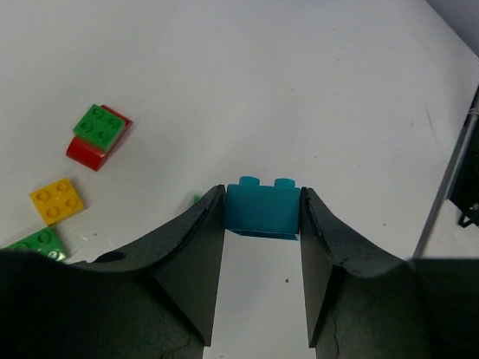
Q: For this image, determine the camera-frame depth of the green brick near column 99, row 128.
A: About 30.5 cm.
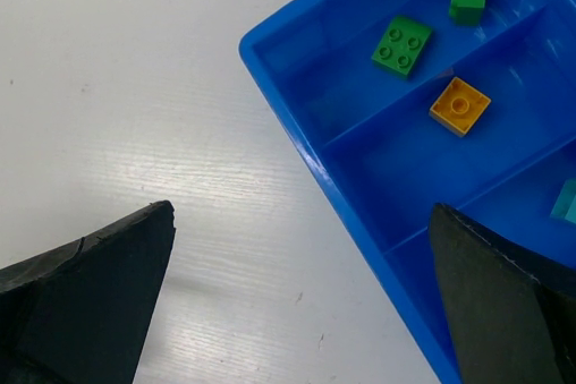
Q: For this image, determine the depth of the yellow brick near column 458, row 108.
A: About 33.2 cm.
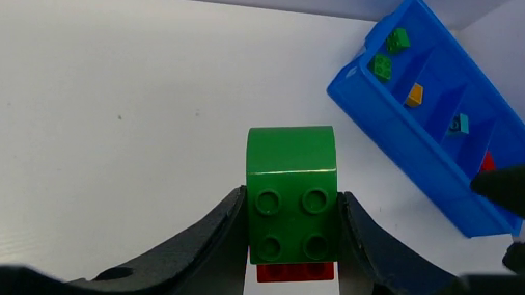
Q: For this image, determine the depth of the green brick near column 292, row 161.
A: About 14.1 cm.
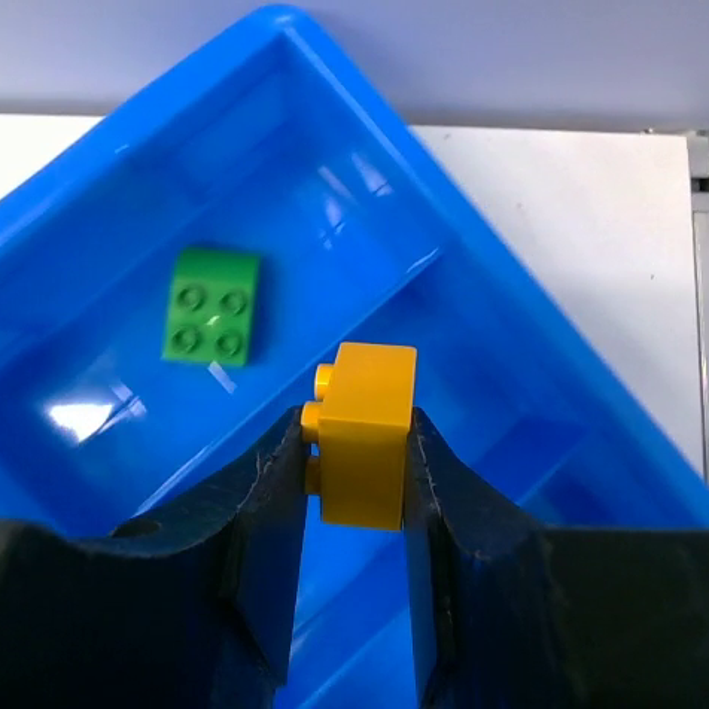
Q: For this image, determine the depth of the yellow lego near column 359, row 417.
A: About 12.3 cm.
